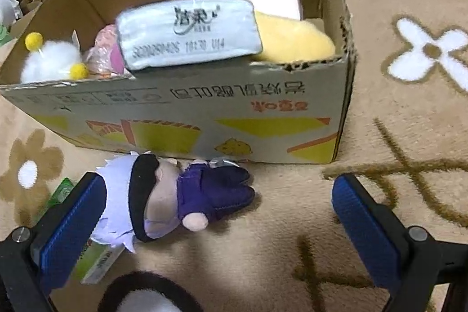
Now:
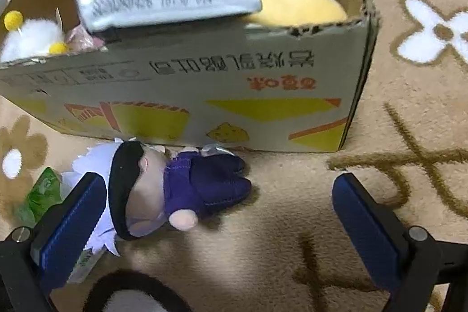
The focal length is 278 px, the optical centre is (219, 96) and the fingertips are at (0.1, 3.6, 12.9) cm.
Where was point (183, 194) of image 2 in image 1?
[194, 200]
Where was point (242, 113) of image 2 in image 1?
[246, 130]
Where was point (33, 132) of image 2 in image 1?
[49, 145]
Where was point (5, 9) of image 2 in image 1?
[25, 29]
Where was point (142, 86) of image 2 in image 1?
[161, 107]
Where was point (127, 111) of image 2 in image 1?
[145, 128]
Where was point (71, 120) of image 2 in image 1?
[91, 135]
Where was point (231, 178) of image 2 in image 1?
[237, 186]
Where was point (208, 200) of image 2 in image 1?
[217, 205]
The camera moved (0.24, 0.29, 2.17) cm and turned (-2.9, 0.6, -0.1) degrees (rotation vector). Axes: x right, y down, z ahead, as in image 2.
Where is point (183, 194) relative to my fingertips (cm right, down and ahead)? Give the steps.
Same point in image 1: (194, 200)
Lens distortion: too large to triangulate
Depth by eye ≈ 13.4 cm
Right of the camera ≈ -1.8 cm
Down from the camera ≈ 4.9 cm
Offset = (right, down, depth) - fingertips = (-1.8, 4.9, 13.4) - (0.1, 3.6, 12.9) = (-1.9, 1.3, 0.5) cm
Is that point where the fingertips would close? maybe
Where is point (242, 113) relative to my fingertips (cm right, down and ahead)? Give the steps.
Same point in image 1: (246, 130)
Lens distortion: small
With the camera's turn undone = (246, 130) rotated by (2.9, -0.6, 0.1) degrees = (243, 116)
Shift in y = 116 - 113 = 3 px, too small to triangulate
Depth by eye ≈ 12.4 cm
Right of the camera = (x - centre x) * depth / focal length = (242 - 219) * 12.4 / 278 = 1.0 cm
Down from the camera = (y - centre y) * depth / focal length = (113 - 96) * 12.4 / 278 = 0.8 cm
Offset = (right, down, depth) - fingertips = (1.0, 0.8, 12.4) - (0.1, 3.6, 12.9) = (0.9, -2.8, -0.5) cm
Is that point where the fingertips would close? no
